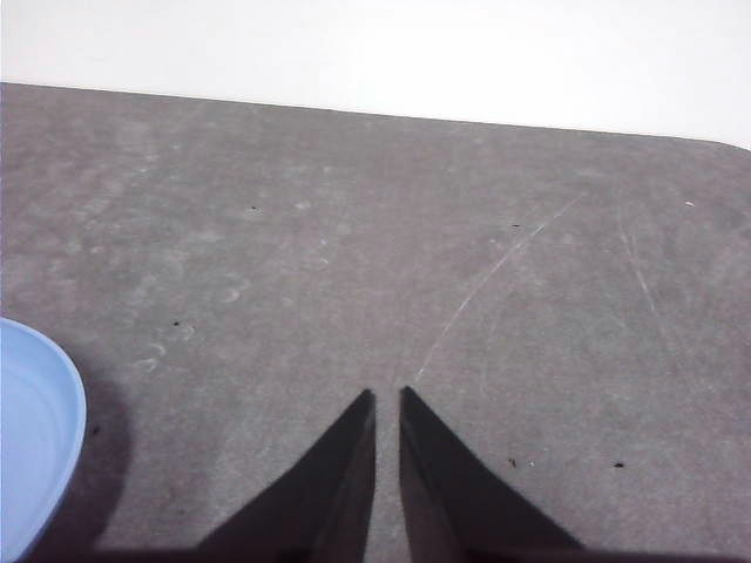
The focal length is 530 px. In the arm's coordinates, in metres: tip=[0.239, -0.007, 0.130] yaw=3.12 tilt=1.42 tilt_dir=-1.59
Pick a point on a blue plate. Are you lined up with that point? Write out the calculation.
Blue plate: at (42, 398)
Spot straight below the gripper: below the image
Error right in the image ~ -0.157 m
Error up in the image ~ 0.093 m
Image right, in the arm's axes = (cos(yaw), sin(yaw)) = (cos(3.12), sin(3.12)) = (-1.000, 0.022)
Image up, in the arm's axes = (-sin(yaw), cos(yaw)) = (-0.022, -1.000)
Move = error right * image right + error up * image up = -0.157 * (-1.000, 0.022) + 0.093 * (-0.022, -1.000) = (0.155, -0.096) m
New position = tip + move = (0.239, -0.007) + (0.155, -0.096) = (0.394, -0.103) m
Length of the move = sqrt(0.155**2 + (-0.096)**2) = 0.182 m
Lined up (within 0.02 m)? 0.182 >= 0.02, so no
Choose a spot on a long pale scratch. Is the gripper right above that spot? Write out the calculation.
Long pale scratch: at (525, 241)
Spot straight below the gripper: below the image
Error right in the image ~ 0.118 m
Error up in the image ~ 0.307 m
Image right, in the arm's axes = (cos(yaw), sin(yaw)) = (cos(3.12), sin(3.12)) = (-1.000, 0.022)
Image up, in the arm's axes = (-sin(yaw), cos(yaw)) = (-0.022, -1.000)
Move = error right * image right + error up * image up = 0.118 * (-1.000, 0.022) + 0.307 * (-0.022, -1.000) = (-0.125, -0.304) m
New position = tip + move = (0.239, -0.007) + (-0.125, -0.304) = (0.114, -0.311) m
Length of the move = sqrt((-0.125)**2 + (-0.304)**2) = 0.329 m
Lined up (within 0.02 m)? 0.329 >= 0.02, so no
